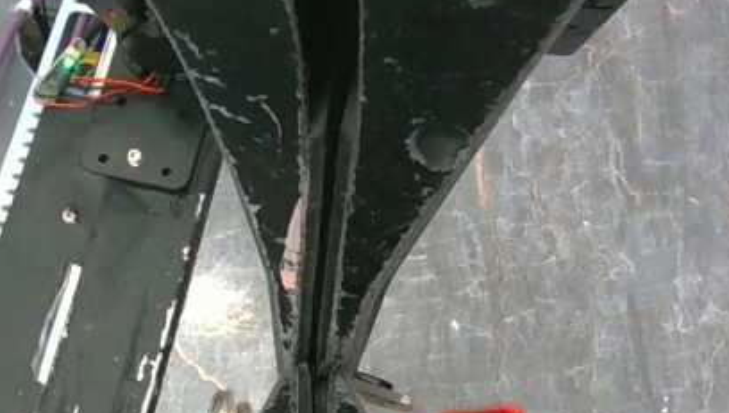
shallower of the point at 49,374 and the point at 304,267: The point at 304,267.
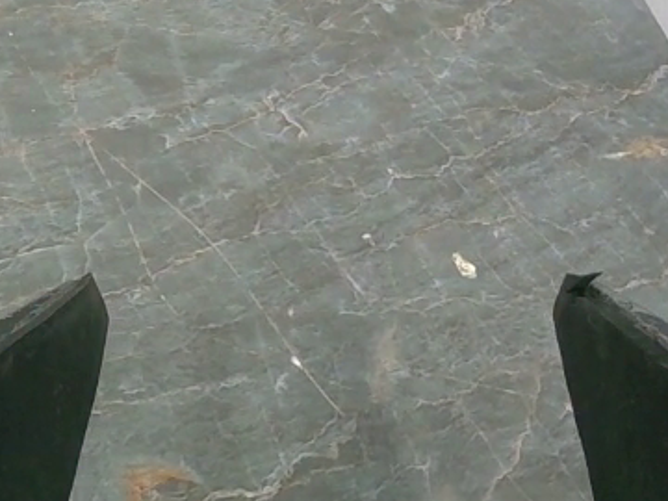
shallower of the point at 409,323 and the point at 56,299: The point at 56,299.
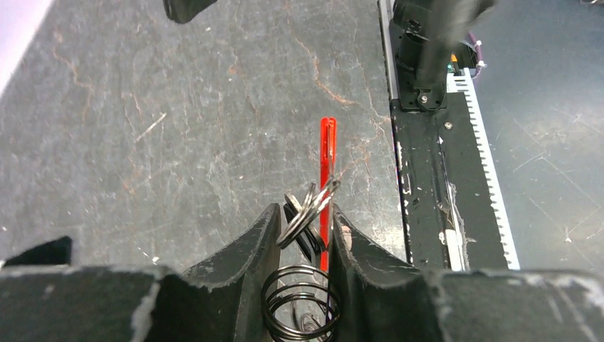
shallower of the point at 124,163 and the point at 555,182: The point at 555,182.
